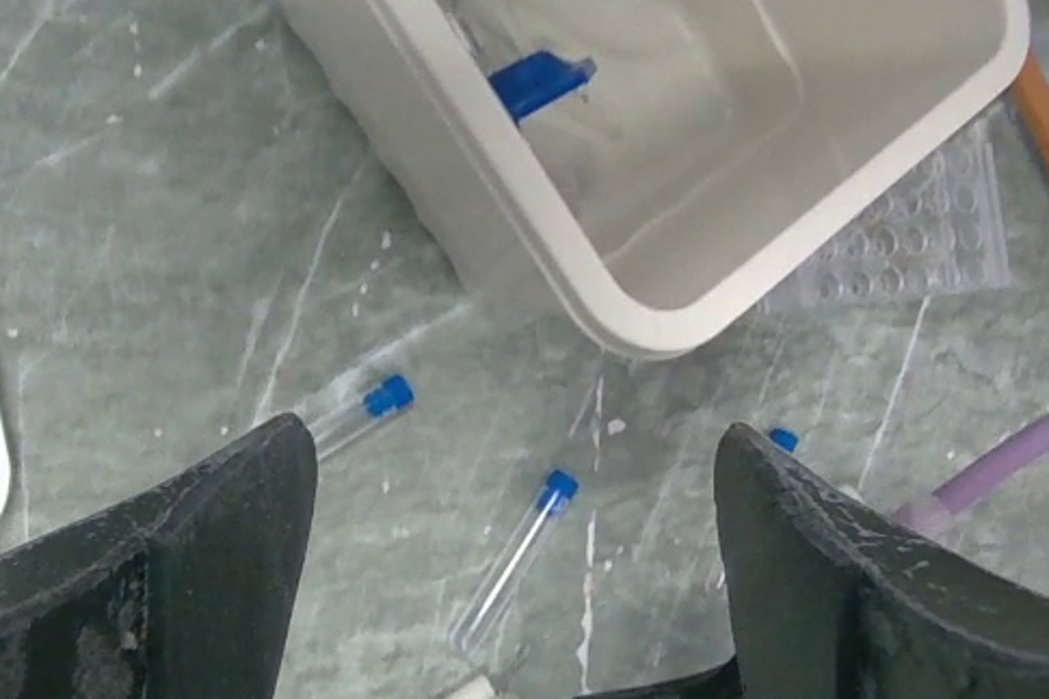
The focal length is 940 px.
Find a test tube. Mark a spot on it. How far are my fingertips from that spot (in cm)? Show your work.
Where the fingertips would meet: pixel (512, 431), depth ≈ 14.9 cm
Test tube: pixel (511, 563), depth ≈ 38.8 cm
Forward = object depth − fingertip depth = 38.8 − 14.9 = 23.9 cm
Right of the fingertips ≈ -1.0 cm
Down from the fingertips ≈ 8.3 cm
Straight-line distance = √(forward² + right² + down²) = √(23.9² + (-1.0)² + 8.3²) = 25.3 cm
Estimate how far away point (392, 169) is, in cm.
37.4
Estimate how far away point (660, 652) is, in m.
0.415
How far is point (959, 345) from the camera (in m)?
0.503
